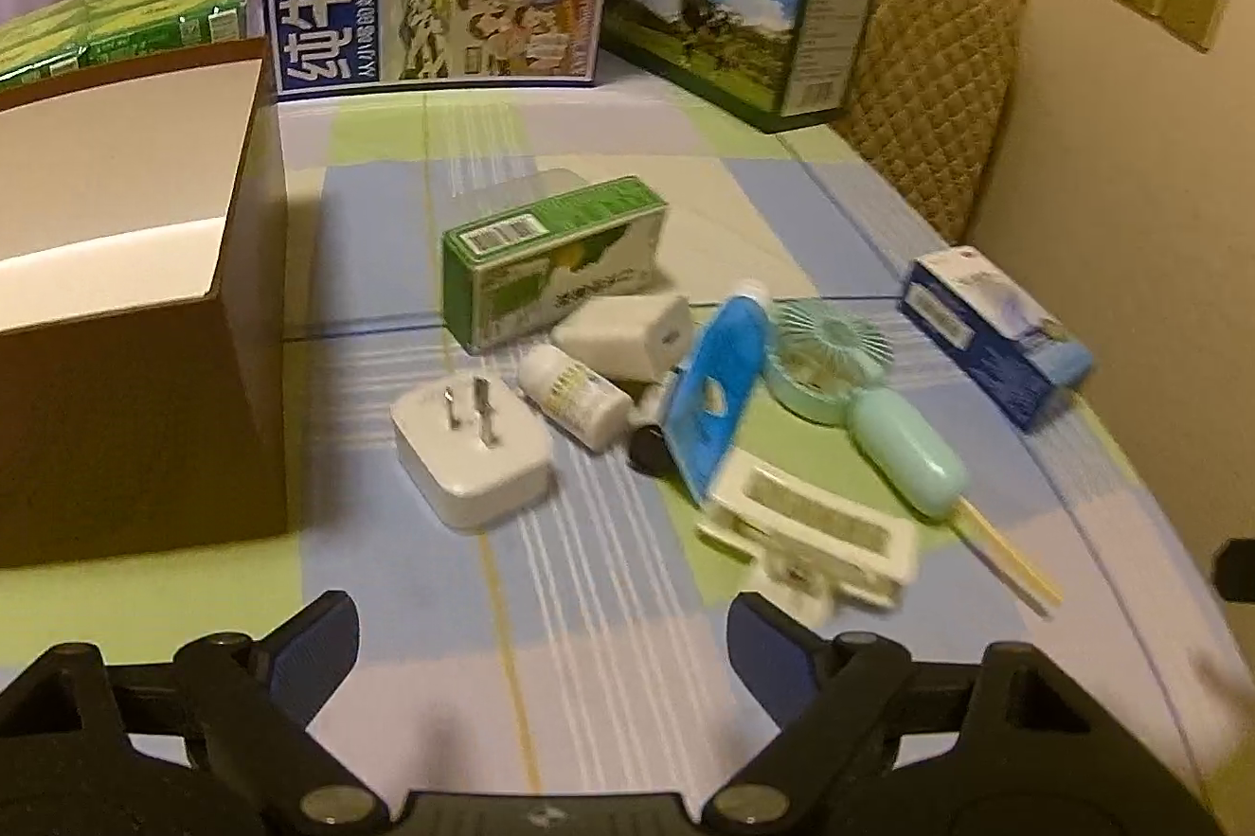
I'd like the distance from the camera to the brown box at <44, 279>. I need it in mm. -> Around 335 millimetres.
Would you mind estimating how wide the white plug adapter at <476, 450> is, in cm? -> Probably around 5.6 centimetres.
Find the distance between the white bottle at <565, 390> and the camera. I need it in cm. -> It's 29.9 centimetres away.
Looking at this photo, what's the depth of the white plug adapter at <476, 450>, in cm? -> Maybe 26.9 centimetres.
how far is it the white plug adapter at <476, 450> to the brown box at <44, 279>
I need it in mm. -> Looks like 302 millimetres.
